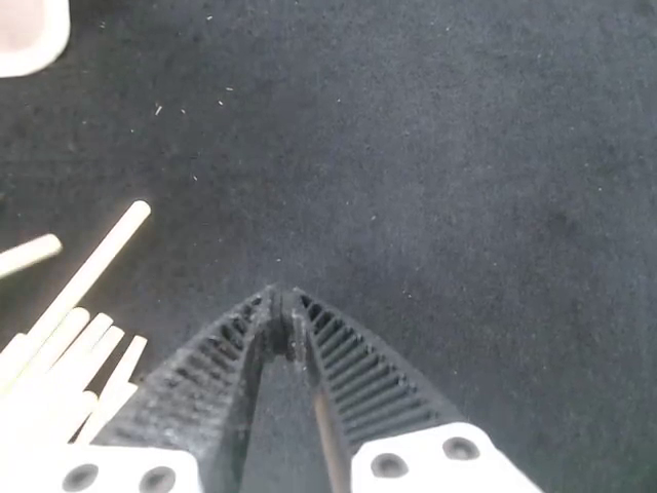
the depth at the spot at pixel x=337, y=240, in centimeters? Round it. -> 16 cm
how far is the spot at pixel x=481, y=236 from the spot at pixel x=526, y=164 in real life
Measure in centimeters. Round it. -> 3 cm
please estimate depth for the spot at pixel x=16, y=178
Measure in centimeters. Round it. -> 16 cm
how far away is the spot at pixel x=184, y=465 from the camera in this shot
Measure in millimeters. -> 74 mm
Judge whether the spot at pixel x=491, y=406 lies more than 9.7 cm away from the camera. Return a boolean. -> true
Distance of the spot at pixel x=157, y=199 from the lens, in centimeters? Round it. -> 16 cm
